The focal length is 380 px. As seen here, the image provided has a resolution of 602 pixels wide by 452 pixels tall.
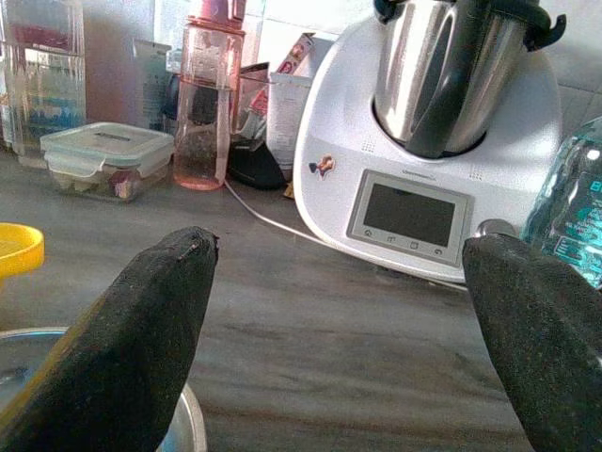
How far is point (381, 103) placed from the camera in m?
0.463

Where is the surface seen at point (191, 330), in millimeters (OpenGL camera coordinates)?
(-24, -24, -81)

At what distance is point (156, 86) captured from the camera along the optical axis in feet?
2.094

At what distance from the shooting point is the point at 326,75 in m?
0.481

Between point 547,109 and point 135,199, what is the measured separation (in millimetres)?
513

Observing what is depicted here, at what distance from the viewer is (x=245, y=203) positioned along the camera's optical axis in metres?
0.511

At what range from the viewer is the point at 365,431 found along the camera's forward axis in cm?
22.8

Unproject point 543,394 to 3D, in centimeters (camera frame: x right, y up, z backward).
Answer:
(4.4, -3.2, -6.9)

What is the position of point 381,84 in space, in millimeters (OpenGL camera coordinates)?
(97, 165, -464)

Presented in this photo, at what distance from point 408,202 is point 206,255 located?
14.05 inches

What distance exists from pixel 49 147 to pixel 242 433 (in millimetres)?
368

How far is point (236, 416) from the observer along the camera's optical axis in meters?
0.218

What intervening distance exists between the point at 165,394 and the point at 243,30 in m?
0.503

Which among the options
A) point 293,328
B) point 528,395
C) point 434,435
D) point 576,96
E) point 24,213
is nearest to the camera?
point 528,395

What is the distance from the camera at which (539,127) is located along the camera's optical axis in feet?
1.485

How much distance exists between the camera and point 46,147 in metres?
0.409

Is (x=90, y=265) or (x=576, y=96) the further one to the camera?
(x=576, y=96)

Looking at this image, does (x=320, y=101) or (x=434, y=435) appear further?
(x=320, y=101)

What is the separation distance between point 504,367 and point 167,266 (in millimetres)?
75

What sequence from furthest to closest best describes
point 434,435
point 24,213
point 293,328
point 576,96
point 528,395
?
1. point 576,96
2. point 24,213
3. point 293,328
4. point 434,435
5. point 528,395

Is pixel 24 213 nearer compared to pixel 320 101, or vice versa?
pixel 24 213

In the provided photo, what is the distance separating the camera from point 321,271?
394 mm

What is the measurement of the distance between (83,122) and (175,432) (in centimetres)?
48.1
